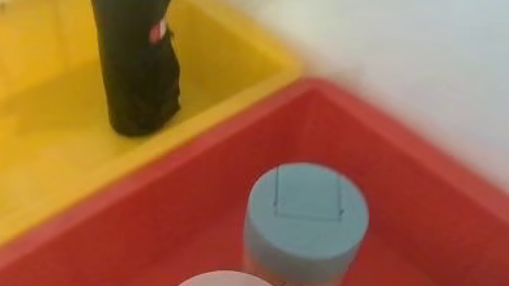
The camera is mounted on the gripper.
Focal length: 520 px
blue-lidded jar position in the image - (308, 210)
